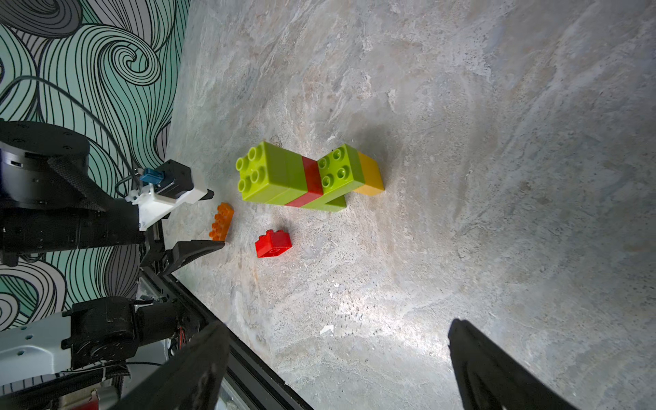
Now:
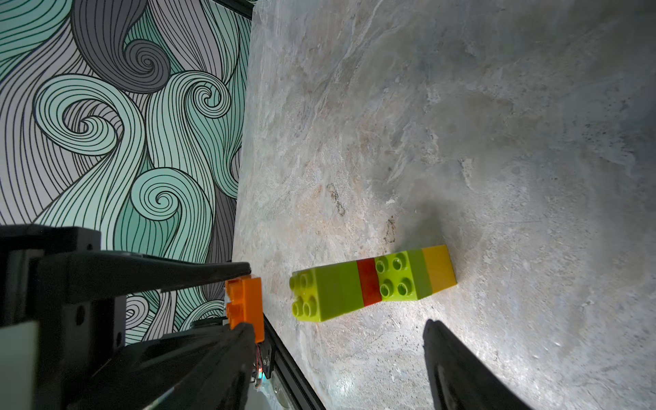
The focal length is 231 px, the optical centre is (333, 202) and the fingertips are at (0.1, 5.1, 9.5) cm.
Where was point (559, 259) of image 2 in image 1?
[452, 147]
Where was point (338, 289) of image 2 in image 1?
[285, 165]
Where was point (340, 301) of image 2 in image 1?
[285, 177]
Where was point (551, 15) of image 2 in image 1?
out of view
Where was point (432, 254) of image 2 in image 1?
[365, 160]
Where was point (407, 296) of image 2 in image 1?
[345, 181]
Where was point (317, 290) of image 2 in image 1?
[266, 160]
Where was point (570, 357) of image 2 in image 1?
[460, 215]
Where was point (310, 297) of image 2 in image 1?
[259, 167]
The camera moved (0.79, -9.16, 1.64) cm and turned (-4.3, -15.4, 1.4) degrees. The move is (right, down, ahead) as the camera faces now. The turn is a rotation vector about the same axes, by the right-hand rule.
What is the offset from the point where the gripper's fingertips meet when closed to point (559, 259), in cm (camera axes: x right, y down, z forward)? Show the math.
Same point in image 1: (452, 147)
Lens distortion: small
Corrected for the turn = (452, 147) rotated by (4.3, 15.4, -1.4) degrees = (548, 110)
Disparity in y = 110 - 259 = -149 px
Pixels from centre = 110 - 202 = -92 px
Depth = (focal length * move down - pixels from centre * move ahead) / disparity = (231 * (-9.16) - (-92) * 1.64) / (-149) = (-2115.96 - (-150.88)) / (-149) = -1965.08 / (-149) = 13.2 cm
Right of the camera ~ 12.9 cm
Down from the camera ~ 3.0 cm
Offset = (right, down, depth) - fingertips = (12.9, 3.0, 13.2) - (0.1, 5.1, 9.5) = (12.8, -2.1, 3.7) cm
Would closing now pinch that exact spot? no
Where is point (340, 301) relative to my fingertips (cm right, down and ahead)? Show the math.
Same point in image 1: (285, 177)
Lens distortion: small
Corrected for the turn = (285, 177) rotated by (4.3, 15.4, -1.4) degrees = (347, 160)
Disparity in y = 160 - 301 = -141 px
Pixels from centre = 160 - 202 = -42 px
Depth = (focal length * move down - pixels from centre * move ahead) / disparity = (231 * (-9.16) - (-42) * 1.64) / (-141) = (-2115.96 - (-68.88)) / (-141) = -2047.08 / (-141) = 14.5 cm
Right of the camera ~ 0.4 cm
Down from the camera ~ 5.8 cm
Offset = (right, down, depth) - fingertips = (0.4, 5.8, 14.5) - (0.1, 5.1, 9.5) = (0.3, 0.7, 5.0) cm
Would closing now pinch that exact spot? no
